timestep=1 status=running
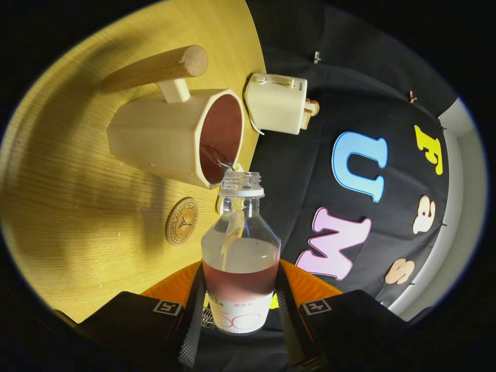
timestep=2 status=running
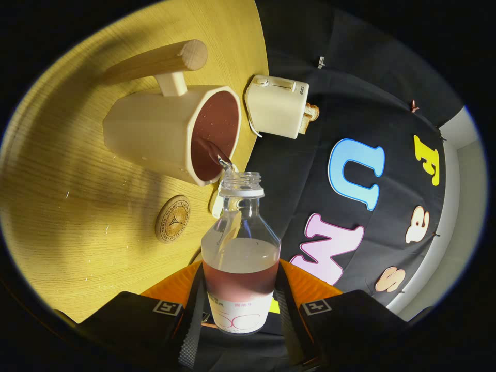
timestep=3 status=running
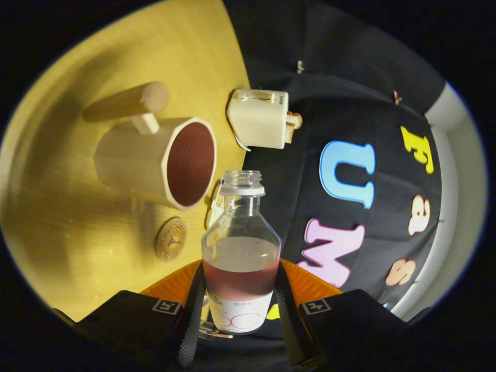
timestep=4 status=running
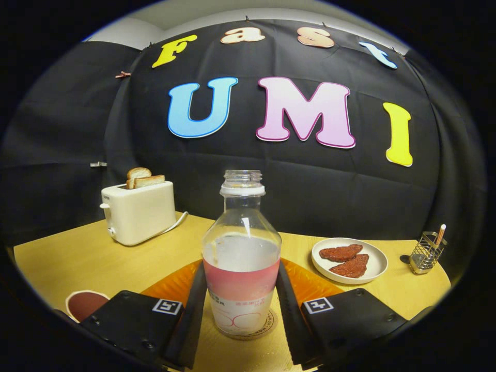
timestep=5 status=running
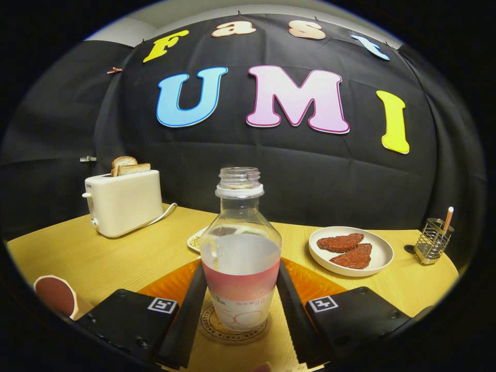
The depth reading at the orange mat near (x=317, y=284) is 0.09 meters.
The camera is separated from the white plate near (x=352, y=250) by 0.28 meters.
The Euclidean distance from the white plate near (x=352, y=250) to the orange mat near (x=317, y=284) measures 0.27 meters.
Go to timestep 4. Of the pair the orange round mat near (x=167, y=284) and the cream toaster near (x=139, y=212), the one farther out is the cream toaster.
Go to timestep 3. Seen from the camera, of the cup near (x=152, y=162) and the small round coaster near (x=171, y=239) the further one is the small round coaster.
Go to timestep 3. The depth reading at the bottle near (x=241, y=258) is 0.10 meters.
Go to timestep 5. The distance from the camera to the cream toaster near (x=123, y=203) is 0.32 meters.
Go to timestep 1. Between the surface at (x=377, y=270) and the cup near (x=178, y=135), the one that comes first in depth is the cup near (x=178, y=135).
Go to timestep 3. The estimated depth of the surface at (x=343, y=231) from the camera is 0.61 meters.
